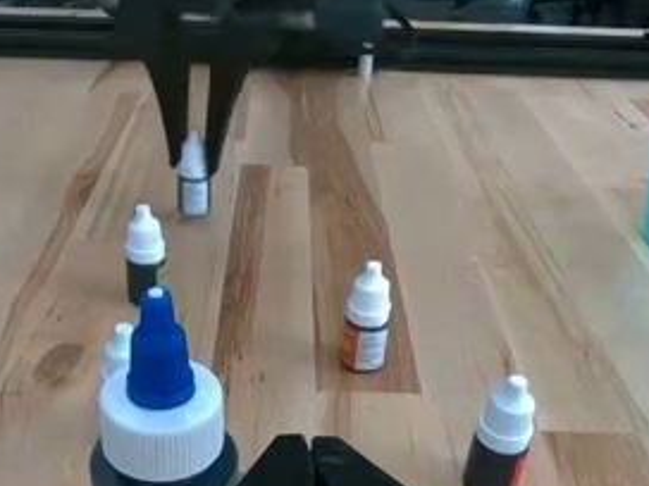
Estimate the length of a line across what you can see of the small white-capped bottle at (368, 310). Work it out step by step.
Real span ≈ 4.7 cm
Edges: (360, 369), (376, 260)
Span in pixels = √((376 − 360)² + (369 − 260)²) = 110 px
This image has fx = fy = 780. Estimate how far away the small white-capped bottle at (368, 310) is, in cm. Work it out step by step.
Depth = focal length × real span ÷ span in pixels = 780 × 4.7 ÷ 110 = 33.3 cm
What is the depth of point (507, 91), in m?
0.65
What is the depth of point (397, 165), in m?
0.52
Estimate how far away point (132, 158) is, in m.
0.52
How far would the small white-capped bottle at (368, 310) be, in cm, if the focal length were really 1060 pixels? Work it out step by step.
Depth = focal length × real span ÷ span in pixels = 1060 × 4.7 ÷ 110 = 45.3 cm
